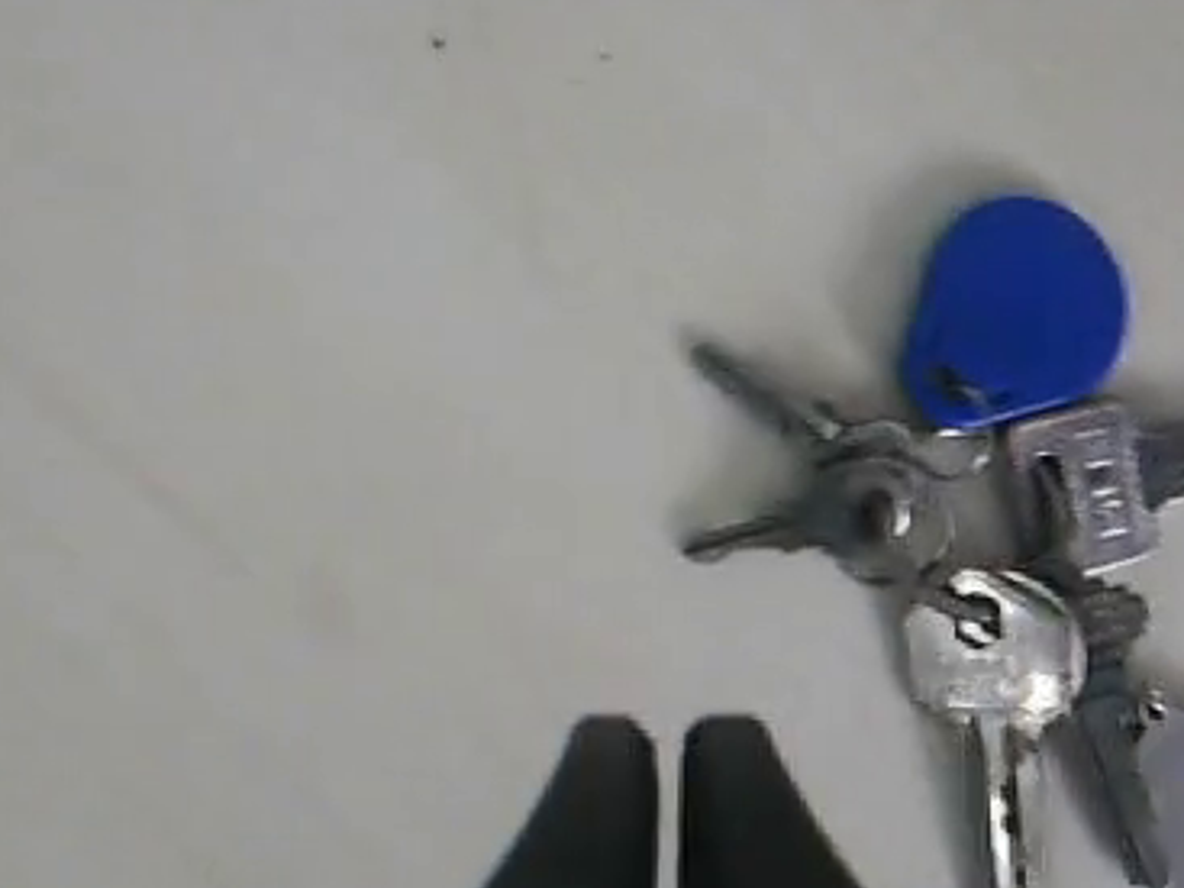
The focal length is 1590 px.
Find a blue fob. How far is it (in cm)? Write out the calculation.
Location: (1014, 334)
Edges: (991, 425), (1054, 205)
Size in the image = √((1054 − 991)² + (425 − 205)²) = 229 px
Real size ≈ 3.4 cm
Depth = focal length × real size / size in the image = 1590 × 3.4 / 229 = 23.6 cm
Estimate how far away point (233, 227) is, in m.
0.216
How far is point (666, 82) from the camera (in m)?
0.228
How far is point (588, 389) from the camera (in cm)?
22.3
